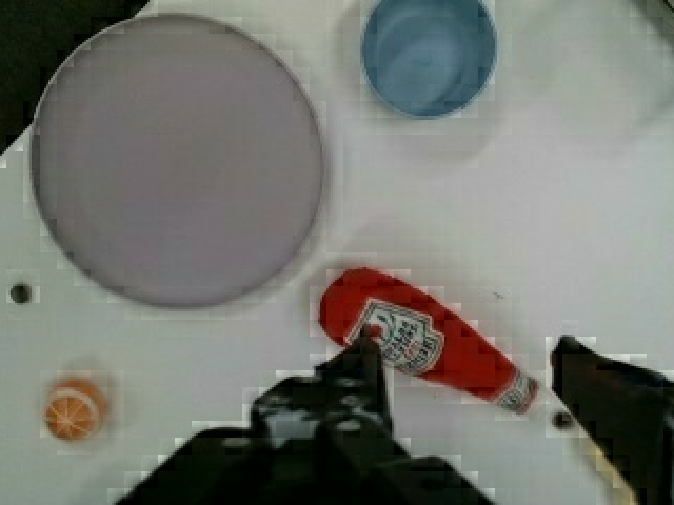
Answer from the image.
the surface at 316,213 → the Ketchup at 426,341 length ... 0.140 meters
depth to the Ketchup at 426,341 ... 0.517 meters
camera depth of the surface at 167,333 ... 0.549 meters
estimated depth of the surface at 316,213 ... 0.549 meters
